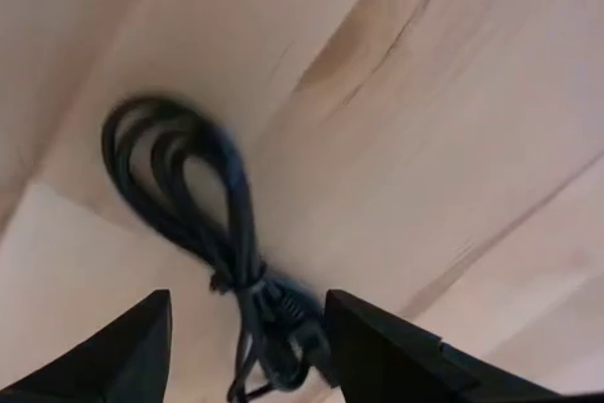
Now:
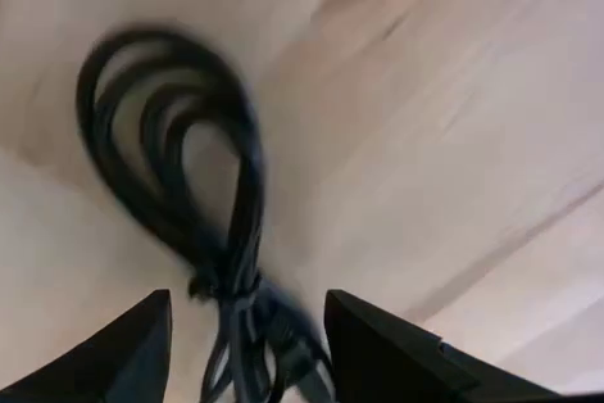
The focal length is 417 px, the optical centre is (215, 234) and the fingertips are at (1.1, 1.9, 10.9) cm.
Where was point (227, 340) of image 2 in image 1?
[248, 322]
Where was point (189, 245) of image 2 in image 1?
[205, 250]
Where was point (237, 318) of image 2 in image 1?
[252, 303]
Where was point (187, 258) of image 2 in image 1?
[207, 260]
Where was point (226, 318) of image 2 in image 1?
[243, 304]
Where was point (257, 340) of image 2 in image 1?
[274, 321]
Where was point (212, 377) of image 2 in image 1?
[242, 357]
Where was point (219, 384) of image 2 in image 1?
[247, 362]
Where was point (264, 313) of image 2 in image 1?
[275, 297]
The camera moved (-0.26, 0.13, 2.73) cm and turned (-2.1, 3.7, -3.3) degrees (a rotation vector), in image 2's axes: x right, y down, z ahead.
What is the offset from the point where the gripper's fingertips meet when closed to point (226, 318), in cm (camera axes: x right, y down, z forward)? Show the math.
Same point in image 1: (243, 304)
Lens distortion: too large to triangulate
Estimated depth ≈ 10.8 cm
Right of the camera = (x - centre x) * depth / focal length = (226 - 215) * 10.8 / 417 = 0.3 cm
Down from the camera = (y - centre y) * depth / focal length = (318 - 234) * 10.8 / 417 = 2.2 cm
From the fingertips = (right, down, depth) - fingertips = (0.3, 2.2, 10.8) - (1.1, 1.9, 10.9) = (-0.8, 0.3, -0.1) cm
Between the fingers? yes
